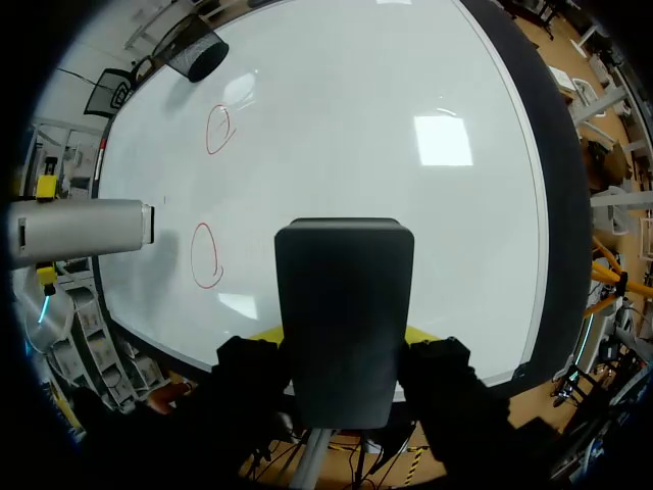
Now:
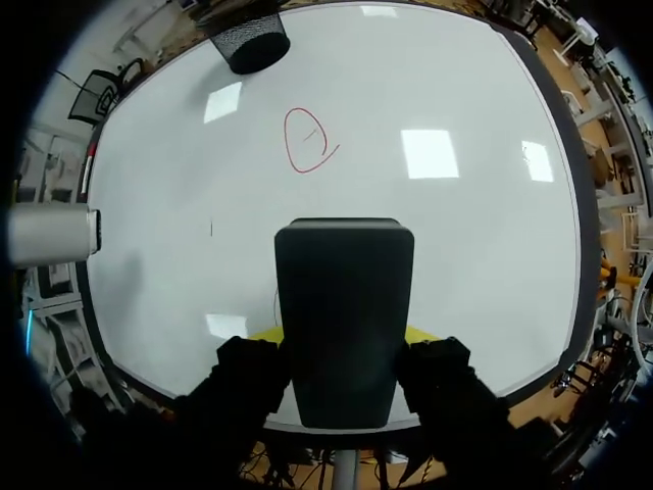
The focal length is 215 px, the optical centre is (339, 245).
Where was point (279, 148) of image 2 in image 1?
[202, 138]
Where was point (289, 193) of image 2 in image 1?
[203, 170]
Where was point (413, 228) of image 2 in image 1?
[278, 188]
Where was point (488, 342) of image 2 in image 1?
hidden
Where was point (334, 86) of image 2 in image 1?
[243, 81]
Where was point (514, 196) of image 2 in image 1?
[411, 149]
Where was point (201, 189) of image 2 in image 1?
[162, 172]
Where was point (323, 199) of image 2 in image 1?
[220, 172]
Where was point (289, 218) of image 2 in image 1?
[201, 188]
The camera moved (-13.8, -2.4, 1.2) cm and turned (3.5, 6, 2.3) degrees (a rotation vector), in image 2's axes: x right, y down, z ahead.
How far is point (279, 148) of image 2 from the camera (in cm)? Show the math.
Match in image 1: (202, 138)
Lens distortion: too large to triangulate
Depth ≈ 17.6 cm
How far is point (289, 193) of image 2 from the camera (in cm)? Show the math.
Match in image 1: (203, 170)
Lens distortion: too large to triangulate
Depth ≈ 17.6 cm
